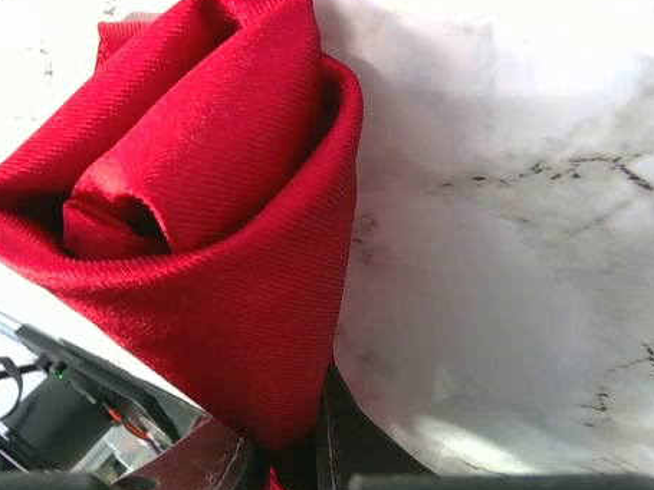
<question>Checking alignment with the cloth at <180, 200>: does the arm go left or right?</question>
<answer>left</answer>
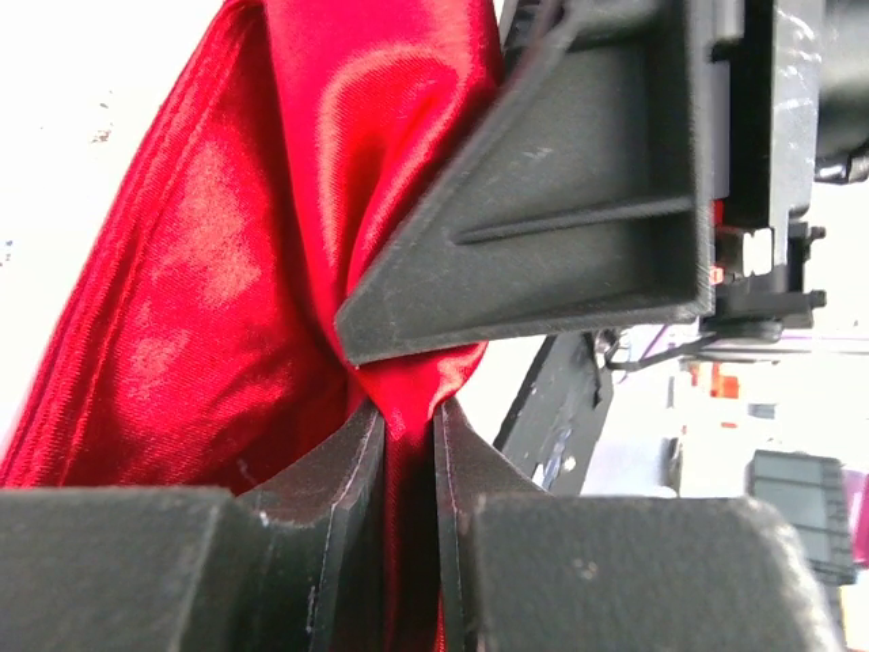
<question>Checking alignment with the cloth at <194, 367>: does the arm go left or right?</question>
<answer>left</answer>
